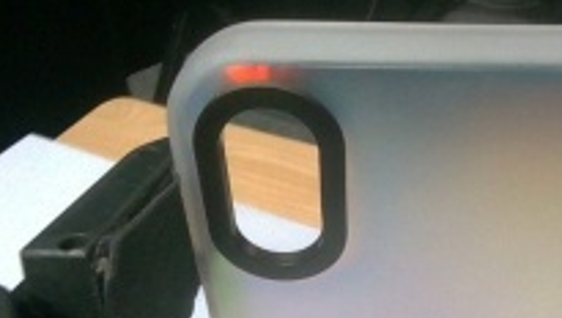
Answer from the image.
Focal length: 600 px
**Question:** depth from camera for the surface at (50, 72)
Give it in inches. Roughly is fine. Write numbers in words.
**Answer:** fifty-three inches

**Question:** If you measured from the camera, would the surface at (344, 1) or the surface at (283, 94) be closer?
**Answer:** the surface at (283, 94)

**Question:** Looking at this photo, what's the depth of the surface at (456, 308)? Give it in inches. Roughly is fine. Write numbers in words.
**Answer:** three inches

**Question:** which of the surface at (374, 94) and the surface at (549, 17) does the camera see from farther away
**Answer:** the surface at (549, 17)

